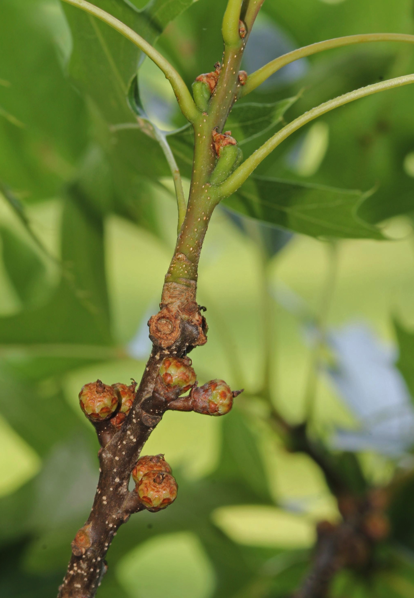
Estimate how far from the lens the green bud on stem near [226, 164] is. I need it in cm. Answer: 13.1 centimetres
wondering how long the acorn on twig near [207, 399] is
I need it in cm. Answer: 1.1 centimetres
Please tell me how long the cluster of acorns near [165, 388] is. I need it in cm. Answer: 2.4 centimetres
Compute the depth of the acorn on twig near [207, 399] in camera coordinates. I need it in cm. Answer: 13.4 centimetres
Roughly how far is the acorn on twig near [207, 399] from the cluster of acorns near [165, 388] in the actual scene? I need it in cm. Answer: 0.9 centimetres
